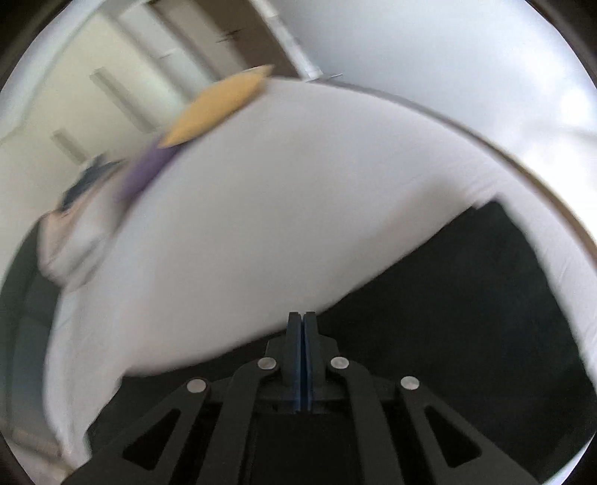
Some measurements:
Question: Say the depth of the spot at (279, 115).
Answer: 0.371 m, roughly.

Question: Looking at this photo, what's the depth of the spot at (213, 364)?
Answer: About 0.166 m.

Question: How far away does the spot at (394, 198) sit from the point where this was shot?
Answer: It's roughly 0.158 m from the lens.

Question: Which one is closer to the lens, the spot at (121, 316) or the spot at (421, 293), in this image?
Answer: The nearer one is the spot at (421, 293).

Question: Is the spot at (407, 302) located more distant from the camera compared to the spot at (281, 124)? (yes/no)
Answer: No.

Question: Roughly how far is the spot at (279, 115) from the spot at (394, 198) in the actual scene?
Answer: Best guess: 0.323 m.

